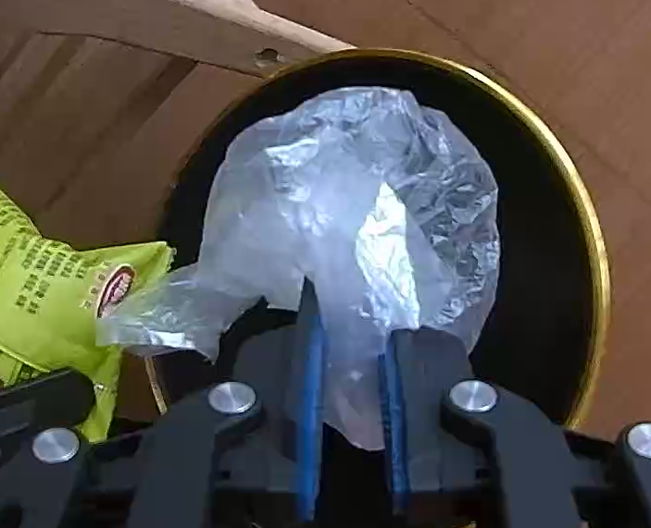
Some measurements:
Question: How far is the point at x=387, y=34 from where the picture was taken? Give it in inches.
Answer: 22.4

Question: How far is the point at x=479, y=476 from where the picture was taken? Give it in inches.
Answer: 2.9

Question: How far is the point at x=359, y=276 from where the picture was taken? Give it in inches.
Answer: 4.4

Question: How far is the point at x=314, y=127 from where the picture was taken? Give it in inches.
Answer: 5.1

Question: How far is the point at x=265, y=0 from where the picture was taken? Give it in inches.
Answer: 25.9

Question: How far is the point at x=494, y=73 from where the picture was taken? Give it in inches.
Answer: 20.0

